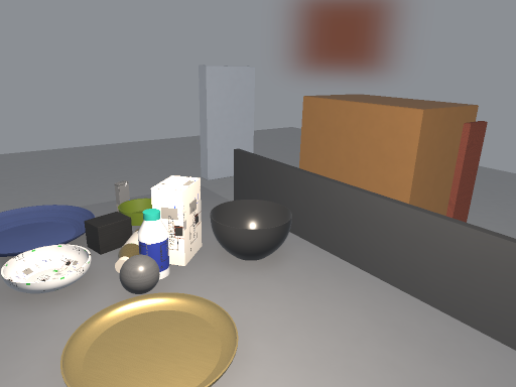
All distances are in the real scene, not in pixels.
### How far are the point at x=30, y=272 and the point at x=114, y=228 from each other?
17.0 cm.

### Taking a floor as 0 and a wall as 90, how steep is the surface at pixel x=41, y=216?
27 deg.

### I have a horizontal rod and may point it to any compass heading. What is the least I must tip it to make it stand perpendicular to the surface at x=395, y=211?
0 deg.

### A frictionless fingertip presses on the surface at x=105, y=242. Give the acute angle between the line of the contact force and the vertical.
90 deg.

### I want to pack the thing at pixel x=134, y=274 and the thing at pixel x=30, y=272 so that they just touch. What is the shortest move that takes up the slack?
6.6 cm.

